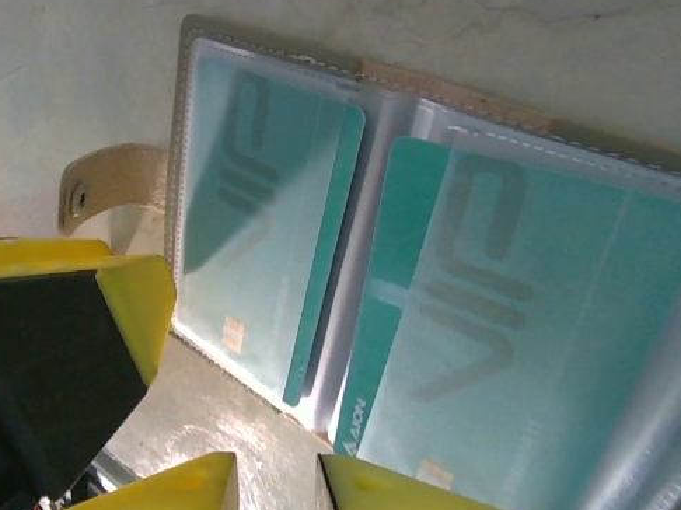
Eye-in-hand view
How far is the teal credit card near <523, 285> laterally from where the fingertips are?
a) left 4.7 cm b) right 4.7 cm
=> b
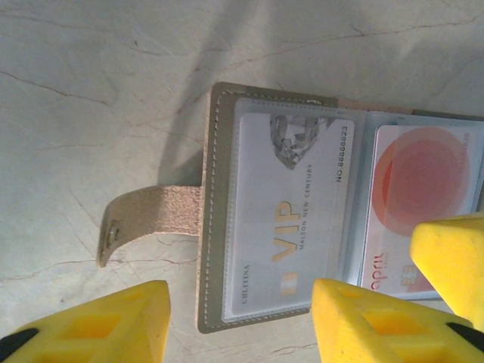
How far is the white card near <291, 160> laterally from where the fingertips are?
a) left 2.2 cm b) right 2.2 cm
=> b
